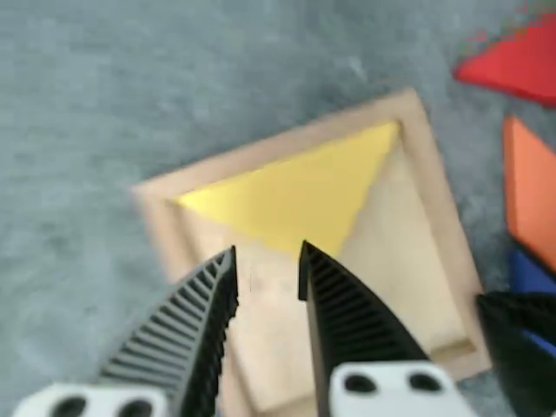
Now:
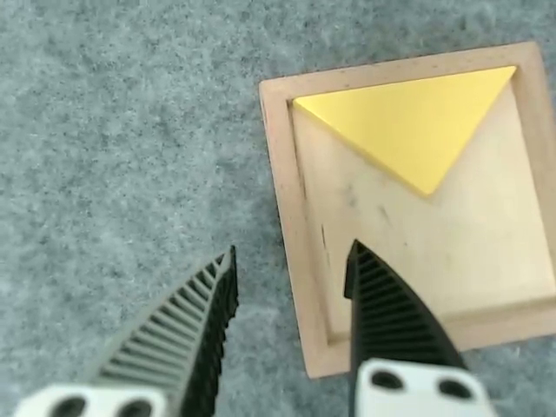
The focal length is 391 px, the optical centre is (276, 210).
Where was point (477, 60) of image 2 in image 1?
[357, 123]
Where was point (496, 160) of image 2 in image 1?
[392, 217]
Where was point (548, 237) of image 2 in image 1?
[452, 285]
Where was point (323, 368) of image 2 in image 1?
out of view
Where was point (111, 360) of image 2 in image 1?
on the gripper
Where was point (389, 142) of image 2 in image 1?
[279, 224]
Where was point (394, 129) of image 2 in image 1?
[282, 209]
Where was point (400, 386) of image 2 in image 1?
on the gripper
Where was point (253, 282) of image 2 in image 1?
hidden
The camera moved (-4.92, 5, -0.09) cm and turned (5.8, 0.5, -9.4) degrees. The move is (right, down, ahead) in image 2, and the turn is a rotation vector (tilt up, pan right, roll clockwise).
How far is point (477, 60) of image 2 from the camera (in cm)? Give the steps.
Same point in image 1: (357, 123)
Lens distortion: small
With the camera's turn undone = (357, 123) rotated by (-5.8, -0.5, 9.4) degrees = (362, 177)
Disparity in y = 177 - 60 = 117 px
Pixels from centre = 177 - 210 = -33 px
Depth = (focal length × move down - pixels from centre × move ahead) / disparity = (391 × 5 - (-33) × (-0.09)) / 117 = (1955 - 2.97) / 117 = 1952.03 / 117 = 16.7 cm
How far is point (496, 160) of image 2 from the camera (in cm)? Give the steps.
Same point in image 1: (392, 217)
Lens distortion: small
With the camera's turn undone = (392, 217) rotated by (-5.8, -0.5, 9.4) degrees = (383, 275)
Disparity in y = 275 - 160 = 115 px
Pixels from centre = 275 - 210 = 65 px
Depth = (focal length × move down - pixels from centre × move ahead) / disparity = (391 × 5 - 65 × (-0.09)) / 115 = (1955 - (-5.85)) / 115 = 1960.85 / 115 = 17.1 cm
